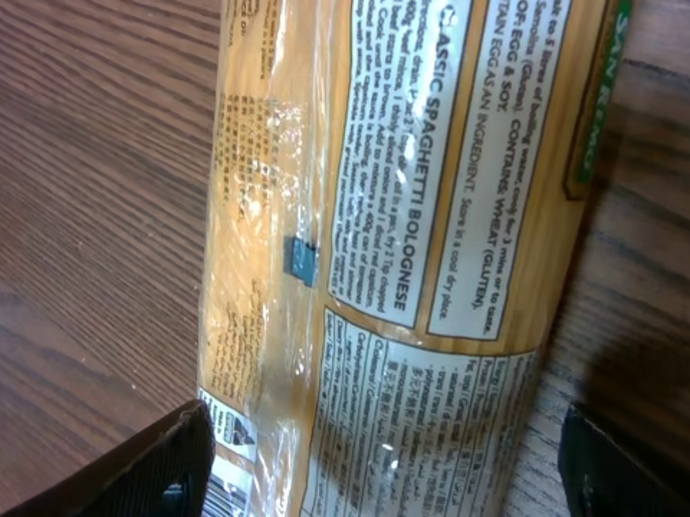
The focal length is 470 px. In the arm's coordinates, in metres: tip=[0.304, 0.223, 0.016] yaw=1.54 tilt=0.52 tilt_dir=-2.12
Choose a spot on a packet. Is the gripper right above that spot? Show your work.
Packet: pixel (411, 109)
Spot straight below the gripper: (382, 427)
Error right in the image ≈ 0.010 m
Error up in the image ≈ 0.060 m
Image right, in the arm's axes = (cos(yaw), sin(yaw)) = (cos(1.54), sin(1.54)) = (0.031, 1.000)
Image up, in the arm's axes = (-sin(yaw), cos(yaw)) = (-1.000, 0.031)
Move = error right × image right + error up × image up = 0.010 × (0.031, 1.000) + 0.060 × (-1.000, 0.031) = (-0.060, 0.012) m
New position = tip + move = (0.304, 0.223) + (-0.060, 0.012) = (0.244, 0.235) m
Length of the move = √((-0.060)² + 0.012²) = 0.061 m
Lined up (within 0.02 m)? 0.061 ≥ 0.02, so no
